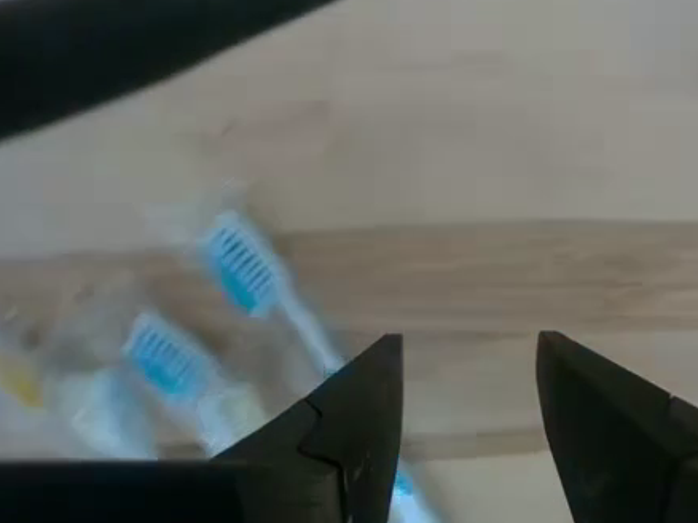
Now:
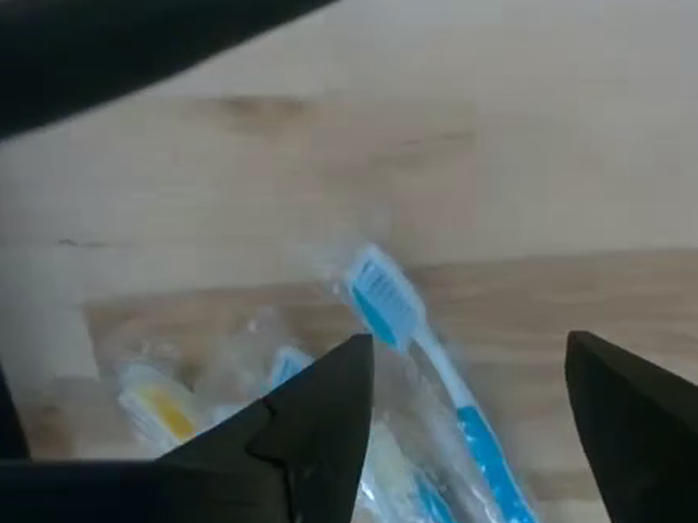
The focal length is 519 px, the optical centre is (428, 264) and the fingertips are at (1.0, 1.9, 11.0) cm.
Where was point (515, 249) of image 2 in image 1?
[373, 218]
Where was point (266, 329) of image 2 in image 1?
[118, 295]
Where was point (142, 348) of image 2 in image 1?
out of view
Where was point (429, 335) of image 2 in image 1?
[295, 301]
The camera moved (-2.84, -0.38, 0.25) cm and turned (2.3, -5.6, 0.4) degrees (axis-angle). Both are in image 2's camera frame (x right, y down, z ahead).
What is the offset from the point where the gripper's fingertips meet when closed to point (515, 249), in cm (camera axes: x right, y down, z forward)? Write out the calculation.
Same point in image 1: (373, 218)
Lens distortion: small
Corrected for the turn = (373, 218) rotated by (-2.3, 5.6, -0.4) degrees = (424, 239)
Shift in x = 424 - 515 = -91 px
Pixels from centre = 424 - 428 = -4 px
Depth = (focal length * move right - pixels from centre * move ahead) / shift = (519 * (-2.84) - (-4) * 0.25) / (-91) = (-1473.96 - (-1)) / (-91) = -1472.96 / (-91) = 16.2 cm
Right of the camera = (x - centre x) * depth / focal length = (515 - 428) * 16.2 / 519 = 2.7 cm
Down from the camera = (y - centre y) * depth / focal length = (249 - 264) * 16.2 / 519 = -0.5 cm
Offset = (right, down, depth) - fingertips = (2.7, -0.5, 16.2) - (1.0, 1.9, 11.0) = (1.7, -2.4, 5.2) cm
Between the fingers? no
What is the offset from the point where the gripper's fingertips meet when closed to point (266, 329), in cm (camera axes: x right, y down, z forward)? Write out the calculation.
Same point in image 1: (118, 295)
Lens distortion: small
Corrected for the turn = (118, 295) rotated by (-2.3, 5.6, -0.4) degrees = (183, 316)
Shift in x = 183 - 266 = -83 px
Pixels from centre = 183 - 428 = -245 px
Depth = (focal length * move right - pixels from centre * move ahead) / shift = (519 * (-2.84) - (-245) * 0.25) / (-83) = (-1473.96 - (-61.25)) / (-83) = -1412.71 / (-83) = 17.0 cm
Right of the camera = (x - centre x) * depth / focal length = (266 - 428) * 17.0 / 519 = -5.3 cm
Down from the camera = (y - centre y) * depth / focal length = (329 - 264) * 17.0 / 519 = 2.1 cm
Offset = (right, down, depth) - fingertips = (-5.3, 2.1, 17.0) - (1.0, 1.9, 11.0) = (-6.3, 0.2, 6.0) cm
Between the fingers? no
